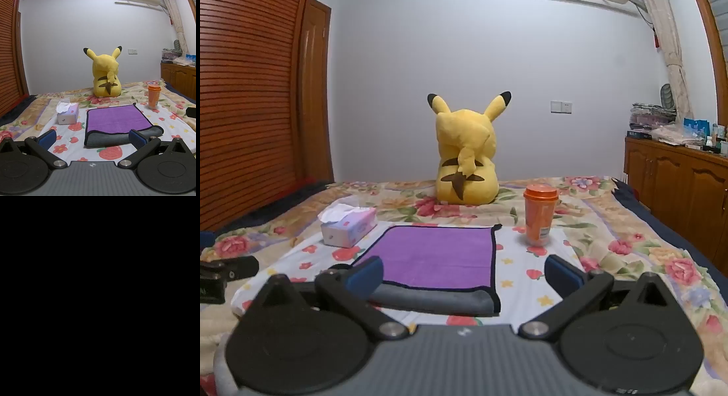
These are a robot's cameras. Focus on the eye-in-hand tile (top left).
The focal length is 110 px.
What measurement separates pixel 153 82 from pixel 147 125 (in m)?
0.895

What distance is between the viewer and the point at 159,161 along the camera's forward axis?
2.13 inches

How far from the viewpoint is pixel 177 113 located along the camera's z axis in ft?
1.797

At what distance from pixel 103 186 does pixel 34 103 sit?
0.918m

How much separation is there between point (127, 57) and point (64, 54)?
1.076 m

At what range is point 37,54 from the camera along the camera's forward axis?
1.648m

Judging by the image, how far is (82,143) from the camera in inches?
15.03

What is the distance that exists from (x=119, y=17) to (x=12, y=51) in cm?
174.5

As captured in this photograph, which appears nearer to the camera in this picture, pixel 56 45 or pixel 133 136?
pixel 133 136

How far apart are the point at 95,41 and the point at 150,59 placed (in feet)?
3.434

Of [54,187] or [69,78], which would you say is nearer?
[54,187]

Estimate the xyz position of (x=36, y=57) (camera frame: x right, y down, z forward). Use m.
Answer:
(-1.068, -0.720, 1.662)

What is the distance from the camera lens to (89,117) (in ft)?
1.877

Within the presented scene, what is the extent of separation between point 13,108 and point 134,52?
1915 mm

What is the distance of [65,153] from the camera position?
33.3 cm

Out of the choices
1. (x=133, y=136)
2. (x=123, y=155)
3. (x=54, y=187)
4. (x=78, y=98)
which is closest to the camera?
(x=54, y=187)

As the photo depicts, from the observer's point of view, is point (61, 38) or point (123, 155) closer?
point (123, 155)

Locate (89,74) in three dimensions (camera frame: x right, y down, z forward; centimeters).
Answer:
(-13.6, -39.9, 185.6)

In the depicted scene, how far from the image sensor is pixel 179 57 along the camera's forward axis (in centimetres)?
143.1

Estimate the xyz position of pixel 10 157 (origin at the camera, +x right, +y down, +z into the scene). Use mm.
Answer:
(-57, 38, 49)

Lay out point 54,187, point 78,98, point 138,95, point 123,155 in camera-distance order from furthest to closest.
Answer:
point 78,98 > point 138,95 > point 123,155 > point 54,187

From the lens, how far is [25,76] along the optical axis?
1.740 meters

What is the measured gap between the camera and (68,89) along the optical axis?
1897 mm
